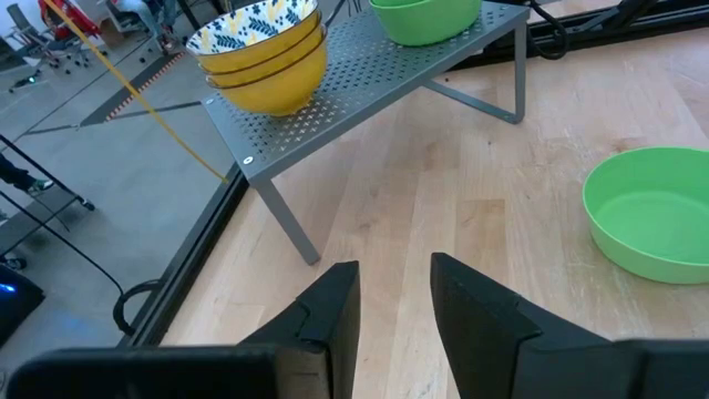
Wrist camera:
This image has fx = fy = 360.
Camera-to-rack @ (377, 89) range? Answer in a sentence. The camera sees the rack @ (377, 89) at a depth of 32.7 centimetres.
Which object has the greater depth, the table bowl @ (653, 211) or the spot at pixel (637, 311)? Answer in a sentence. Depth comparison of the table bowl @ (653, 211) and the spot at pixel (637, 311): the farther is the table bowl @ (653, 211).
Let me know the depth of the spot at pixel (207, 133). Answer in a sentence. From the viewpoint of this photo, the spot at pixel (207, 133) is 244.4 centimetres away.
Depth to the spot at pixel (294, 161), please. Answer in a sentence. The distance between the camera and the spot at pixel (294, 161) comes out to 30.7 centimetres.
The spot at pixel (576, 198) is less than 24 centimetres from camera, true? No
Which of these is closer to the viewer: the spot at pixel (608, 311) or the spot at pixel (556, 140)? Answer in a sentence. Of the spot at pixel (608, 311) and the spot at pixel (556, 140), nearest the camera position is the spot at pixel (608, 311).
